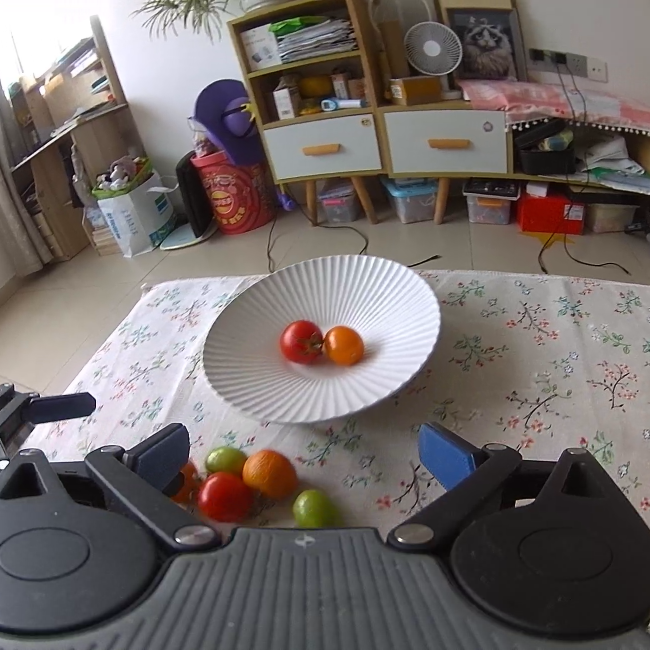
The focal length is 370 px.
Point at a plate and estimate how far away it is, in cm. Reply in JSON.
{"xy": [377, 296], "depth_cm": 34.3}
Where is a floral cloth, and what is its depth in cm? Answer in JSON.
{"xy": [541, 364], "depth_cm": 27.0}
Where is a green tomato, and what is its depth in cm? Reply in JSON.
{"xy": [313, 508], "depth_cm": 21.1}
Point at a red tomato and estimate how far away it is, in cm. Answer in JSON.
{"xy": [224, 497], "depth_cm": 22.5}
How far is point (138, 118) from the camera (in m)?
1.390
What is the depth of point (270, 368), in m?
0.323
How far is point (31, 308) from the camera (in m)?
1.519
